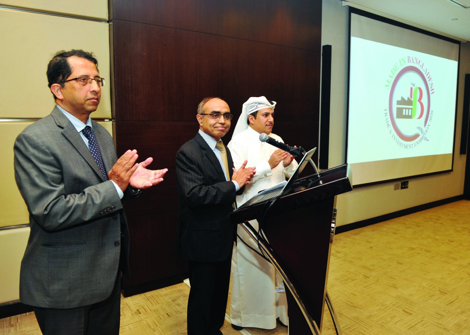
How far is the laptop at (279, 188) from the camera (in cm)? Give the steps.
Edges: (244, 207), (316, 148)
Physical size across the view ~ 38.2 cm
Apparent size = sqrt((316 - 244)**2 + (207 - 148)**2) = 93 px
Focal length ~ 340 px
Distance from the camera = focal length * physical size / apparent size = 340 * 38.2 / 93 = 139.7 cm
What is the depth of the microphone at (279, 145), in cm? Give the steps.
Edges: (258, 137), (304, 154)
Physical size across the view ~ 22.7 cm
Apparent size = sqrt((304 - 258)**2 + (154 - 137)**2) = 49 px
Distance from the camera = focal length * physical size / apparent size = 340 * 22.7 / 49 = 157.5 cm
